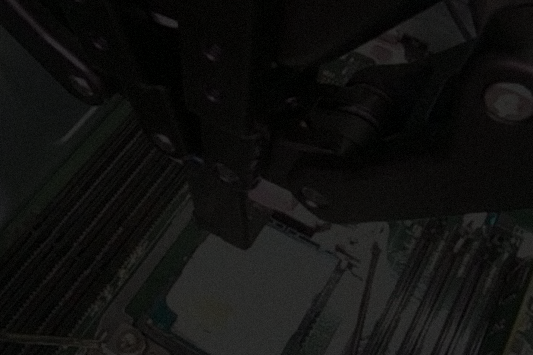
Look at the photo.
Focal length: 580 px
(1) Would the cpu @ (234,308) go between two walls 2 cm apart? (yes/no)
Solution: no
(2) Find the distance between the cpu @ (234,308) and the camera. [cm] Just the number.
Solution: 19.4
